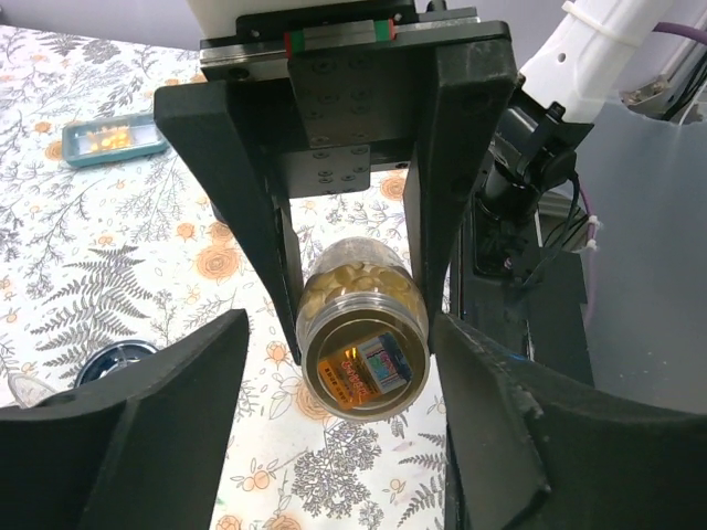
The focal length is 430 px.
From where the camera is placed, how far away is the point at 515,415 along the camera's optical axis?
7.9 centimetres

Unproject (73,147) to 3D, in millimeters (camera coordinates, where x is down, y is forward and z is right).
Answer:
(-141, 498, -315)

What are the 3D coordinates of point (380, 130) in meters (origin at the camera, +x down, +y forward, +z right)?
(-0.049, 0.152, 0.013)

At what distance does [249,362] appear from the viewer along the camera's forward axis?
378 mm

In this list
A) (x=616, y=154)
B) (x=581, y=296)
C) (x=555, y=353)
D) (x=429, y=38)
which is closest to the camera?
(x=429, y=38)

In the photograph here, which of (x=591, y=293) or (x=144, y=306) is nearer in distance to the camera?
(x=144, y=306)

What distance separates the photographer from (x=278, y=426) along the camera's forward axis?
349 mm

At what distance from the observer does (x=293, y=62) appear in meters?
0.116

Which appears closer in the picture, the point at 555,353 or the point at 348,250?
the point at 348,250

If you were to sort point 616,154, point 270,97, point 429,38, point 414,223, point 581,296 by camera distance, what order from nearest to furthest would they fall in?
point 429,38, point 270,97, point 414,223, point 581,296, point 616,154

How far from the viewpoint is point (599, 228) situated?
1.611 ft

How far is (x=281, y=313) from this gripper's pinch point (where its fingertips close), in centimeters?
3.2

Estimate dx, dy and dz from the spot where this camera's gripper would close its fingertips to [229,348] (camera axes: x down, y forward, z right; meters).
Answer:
(0.005, -0.026, -0.032)

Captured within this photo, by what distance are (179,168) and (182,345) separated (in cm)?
45.2

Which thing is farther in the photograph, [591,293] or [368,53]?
[591,293]

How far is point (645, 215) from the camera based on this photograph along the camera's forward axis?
507 millimetres

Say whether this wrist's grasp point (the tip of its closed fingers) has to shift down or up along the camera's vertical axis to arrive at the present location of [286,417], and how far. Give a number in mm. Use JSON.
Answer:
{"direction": "down", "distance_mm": 104}

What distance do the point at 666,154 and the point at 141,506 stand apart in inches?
28.00

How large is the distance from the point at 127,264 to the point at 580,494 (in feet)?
1.465

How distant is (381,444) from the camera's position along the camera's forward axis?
346mm

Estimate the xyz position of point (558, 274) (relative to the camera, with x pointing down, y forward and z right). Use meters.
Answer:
(0.006, 0.449, 0.223)

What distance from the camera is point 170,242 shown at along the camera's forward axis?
0.447 metres

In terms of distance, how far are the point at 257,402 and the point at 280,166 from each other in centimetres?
24.6

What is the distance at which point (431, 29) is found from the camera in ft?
0.379

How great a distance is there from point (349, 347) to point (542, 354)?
326 millimetres

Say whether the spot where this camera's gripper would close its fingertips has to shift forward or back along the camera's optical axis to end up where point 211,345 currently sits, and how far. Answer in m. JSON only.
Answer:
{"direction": "back", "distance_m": 0.041}

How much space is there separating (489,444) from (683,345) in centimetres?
43.7
